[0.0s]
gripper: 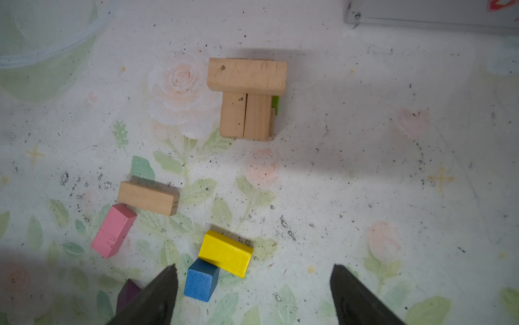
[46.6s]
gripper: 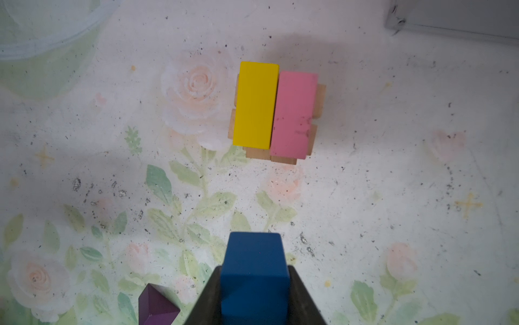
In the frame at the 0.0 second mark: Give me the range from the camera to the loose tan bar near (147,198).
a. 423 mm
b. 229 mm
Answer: b. 229 mm
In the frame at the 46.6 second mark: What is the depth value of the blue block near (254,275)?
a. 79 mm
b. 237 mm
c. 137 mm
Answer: a. 79 mm
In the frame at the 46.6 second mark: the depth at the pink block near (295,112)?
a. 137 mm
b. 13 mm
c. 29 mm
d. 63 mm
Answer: a. 137 mm
